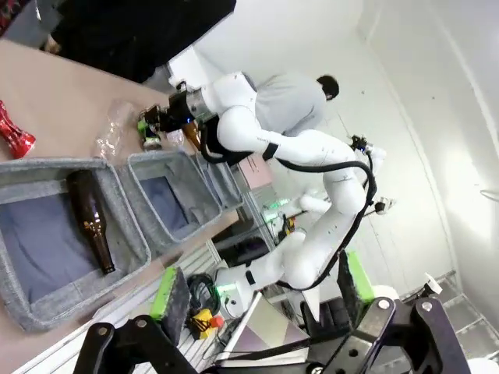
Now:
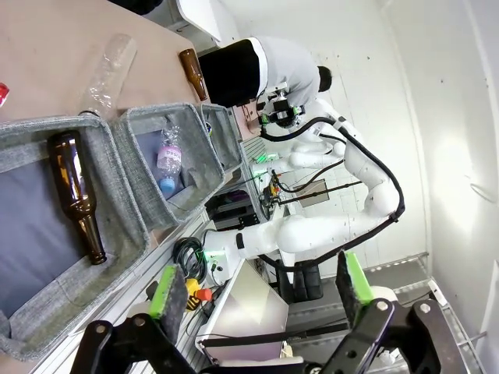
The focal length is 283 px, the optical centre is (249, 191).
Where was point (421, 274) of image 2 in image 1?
[451, 293]
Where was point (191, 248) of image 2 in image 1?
[203, 283]
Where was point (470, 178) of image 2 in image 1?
[479, 184]
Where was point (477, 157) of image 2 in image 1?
[480, 162]
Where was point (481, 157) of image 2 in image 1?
[484, 161]
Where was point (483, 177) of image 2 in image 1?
[491, 180]
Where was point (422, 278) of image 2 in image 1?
[452, 296]
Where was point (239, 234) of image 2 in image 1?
[249, 271]
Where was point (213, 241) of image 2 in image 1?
[224, 276]
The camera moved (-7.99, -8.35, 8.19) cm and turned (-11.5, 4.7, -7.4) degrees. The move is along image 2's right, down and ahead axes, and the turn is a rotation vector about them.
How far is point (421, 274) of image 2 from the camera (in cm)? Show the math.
Match in image 1: (451, 293)
Lens distortion: too large to triangulate
Depth by eye ~ 316.6 cm
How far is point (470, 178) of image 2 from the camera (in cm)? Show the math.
Match in image 1: (479, 184)
Lens distortion: too large to triangulate
Depth by eye ~ 198.3 cm
